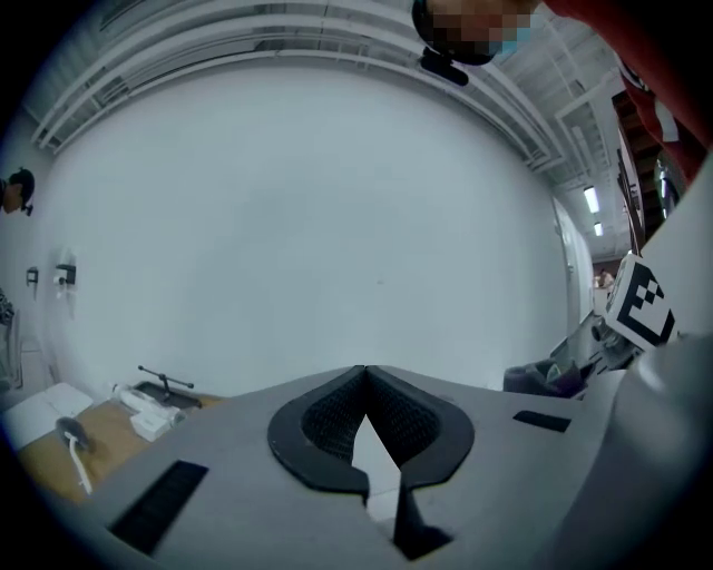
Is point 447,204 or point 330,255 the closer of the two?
point 330,255

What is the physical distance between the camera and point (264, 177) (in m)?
0.516

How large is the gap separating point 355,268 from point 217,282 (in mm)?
463

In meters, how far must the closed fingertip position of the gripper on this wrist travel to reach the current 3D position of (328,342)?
0.454

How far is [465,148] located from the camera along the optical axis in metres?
0.880

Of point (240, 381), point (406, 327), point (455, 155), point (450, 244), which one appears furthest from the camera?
point (455, 155)

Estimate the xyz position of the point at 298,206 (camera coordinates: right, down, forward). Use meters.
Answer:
(-0.215, -0.281, 0.545)

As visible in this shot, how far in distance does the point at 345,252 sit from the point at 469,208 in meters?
0.768

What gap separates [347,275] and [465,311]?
577 millimetres

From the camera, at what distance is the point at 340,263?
22.39 inches

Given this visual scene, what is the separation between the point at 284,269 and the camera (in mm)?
513

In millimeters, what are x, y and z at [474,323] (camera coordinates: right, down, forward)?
(564, 187, 719)

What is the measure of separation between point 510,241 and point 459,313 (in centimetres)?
75.4

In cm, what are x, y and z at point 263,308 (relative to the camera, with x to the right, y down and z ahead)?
(-29.8, 7.4, 48.2)

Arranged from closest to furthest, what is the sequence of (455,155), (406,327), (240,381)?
(240,381), (406,327), (455,155)

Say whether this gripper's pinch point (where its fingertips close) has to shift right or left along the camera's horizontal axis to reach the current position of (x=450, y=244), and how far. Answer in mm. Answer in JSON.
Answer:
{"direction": "right", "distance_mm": 423}

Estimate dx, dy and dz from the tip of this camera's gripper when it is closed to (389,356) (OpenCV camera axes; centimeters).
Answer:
(10.5, 21.2, 47.7)

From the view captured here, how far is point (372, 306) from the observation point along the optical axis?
23.06 inches

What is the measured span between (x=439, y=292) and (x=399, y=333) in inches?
9.97

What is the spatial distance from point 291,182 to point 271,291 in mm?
409

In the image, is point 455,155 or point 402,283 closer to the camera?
point 402,283

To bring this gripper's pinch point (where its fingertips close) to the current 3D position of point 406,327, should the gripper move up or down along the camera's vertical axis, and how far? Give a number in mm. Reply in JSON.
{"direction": "down", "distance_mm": 109}

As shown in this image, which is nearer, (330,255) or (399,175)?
(330,255)

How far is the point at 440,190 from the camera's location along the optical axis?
744 mm

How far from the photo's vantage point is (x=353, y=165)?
24.48 inches

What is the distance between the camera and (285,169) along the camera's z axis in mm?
542

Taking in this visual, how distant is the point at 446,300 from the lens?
681mm
